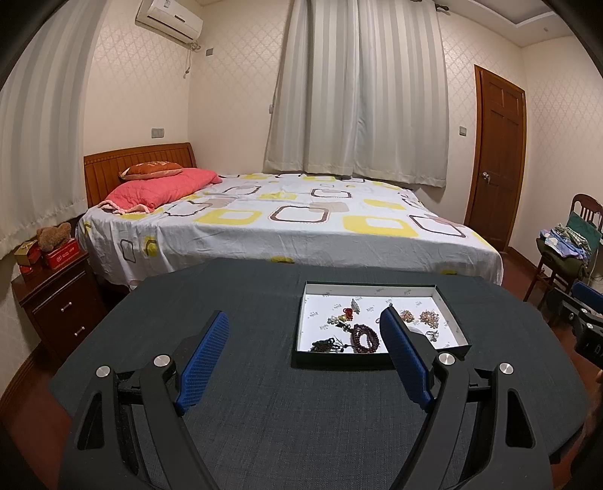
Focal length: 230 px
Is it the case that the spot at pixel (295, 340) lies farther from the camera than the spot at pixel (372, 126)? No
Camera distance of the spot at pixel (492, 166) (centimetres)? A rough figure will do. 165 cm
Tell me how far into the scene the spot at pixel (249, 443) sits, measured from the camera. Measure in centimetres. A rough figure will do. 22 cm
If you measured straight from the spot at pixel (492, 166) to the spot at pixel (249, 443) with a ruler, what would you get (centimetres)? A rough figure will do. 269 cm
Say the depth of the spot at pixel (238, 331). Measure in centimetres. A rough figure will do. 42 cm
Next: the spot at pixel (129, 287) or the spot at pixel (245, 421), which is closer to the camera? The spot at pixel (245, 421)
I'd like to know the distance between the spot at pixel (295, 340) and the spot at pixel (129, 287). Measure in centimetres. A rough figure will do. 93 cm
